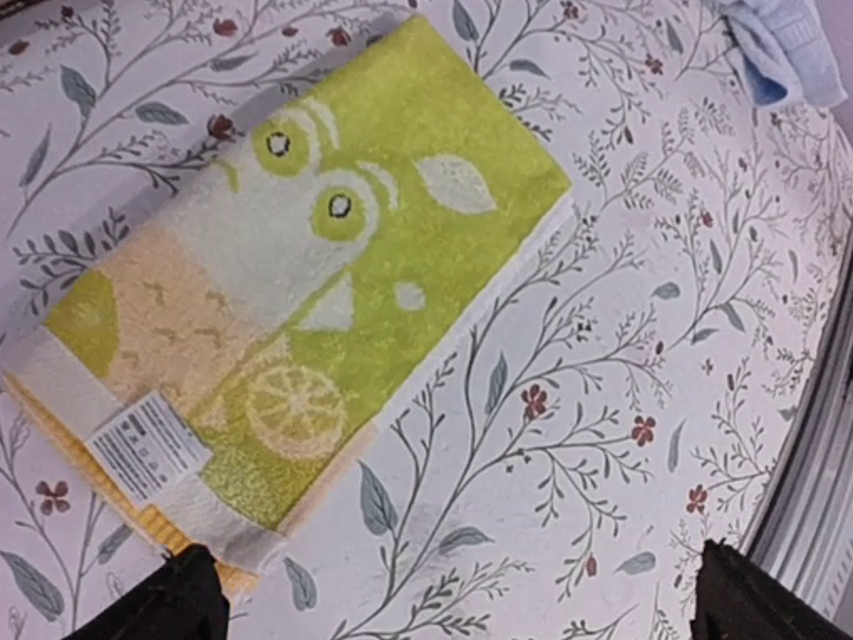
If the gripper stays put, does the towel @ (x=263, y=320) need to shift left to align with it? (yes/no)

No.

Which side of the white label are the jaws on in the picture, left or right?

Right.

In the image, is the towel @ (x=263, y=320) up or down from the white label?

Up.

